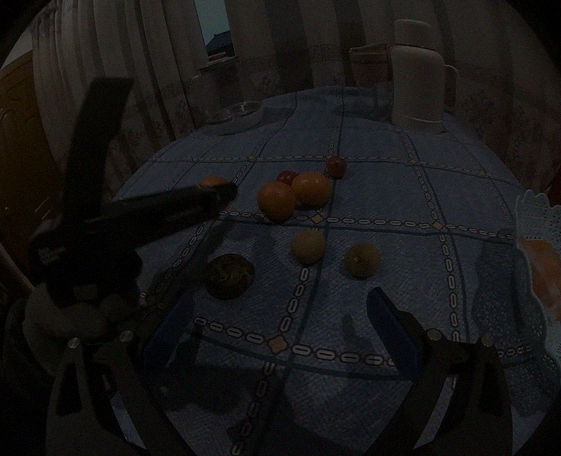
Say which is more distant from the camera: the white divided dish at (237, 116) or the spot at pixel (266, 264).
The white divided dish at (237, 116).
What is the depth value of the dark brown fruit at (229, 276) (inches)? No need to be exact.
Approximately 6 in.
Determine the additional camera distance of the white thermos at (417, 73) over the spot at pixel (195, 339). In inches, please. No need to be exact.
Approximately 5 in.
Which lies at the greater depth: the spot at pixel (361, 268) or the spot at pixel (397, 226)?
The spot at pixel (397, 226).
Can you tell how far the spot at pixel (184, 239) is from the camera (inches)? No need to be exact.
Approximately 9 in.
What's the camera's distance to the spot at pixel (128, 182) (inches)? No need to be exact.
Approximately 15 in.
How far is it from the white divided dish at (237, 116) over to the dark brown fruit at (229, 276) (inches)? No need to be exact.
Approximately 18 in.
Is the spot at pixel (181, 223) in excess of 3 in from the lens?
Yes.
